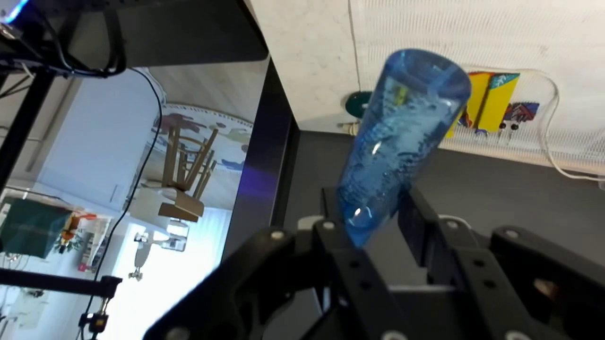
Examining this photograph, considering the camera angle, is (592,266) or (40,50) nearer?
(592,266)

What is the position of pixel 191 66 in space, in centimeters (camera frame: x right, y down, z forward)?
(-68.1, -62.3, 207.7)

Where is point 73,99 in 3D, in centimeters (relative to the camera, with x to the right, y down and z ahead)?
(-122.1, -37.2, 182.3)

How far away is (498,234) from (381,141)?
0.173 ft

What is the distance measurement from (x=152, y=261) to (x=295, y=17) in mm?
4337

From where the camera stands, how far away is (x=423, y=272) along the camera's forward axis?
0.463 metres

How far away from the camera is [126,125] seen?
223.1 cm

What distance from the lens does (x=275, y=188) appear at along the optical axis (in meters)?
0.541

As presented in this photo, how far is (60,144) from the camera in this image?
179.4 cm

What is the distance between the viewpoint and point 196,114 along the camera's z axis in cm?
268.8

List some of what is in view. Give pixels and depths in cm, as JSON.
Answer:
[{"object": "blue bottle", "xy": [406, 122], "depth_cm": 12.9}]

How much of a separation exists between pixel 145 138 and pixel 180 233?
2.022 meters

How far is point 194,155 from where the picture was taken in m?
3.493

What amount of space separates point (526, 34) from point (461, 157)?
242 millimetres

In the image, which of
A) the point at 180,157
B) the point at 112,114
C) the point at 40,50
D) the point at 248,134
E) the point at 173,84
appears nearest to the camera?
the point at 40,50

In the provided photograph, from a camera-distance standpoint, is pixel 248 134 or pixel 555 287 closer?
pixel 555 287

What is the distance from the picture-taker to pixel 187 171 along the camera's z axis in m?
3.858

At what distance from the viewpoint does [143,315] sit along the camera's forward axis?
388.7 centimetres
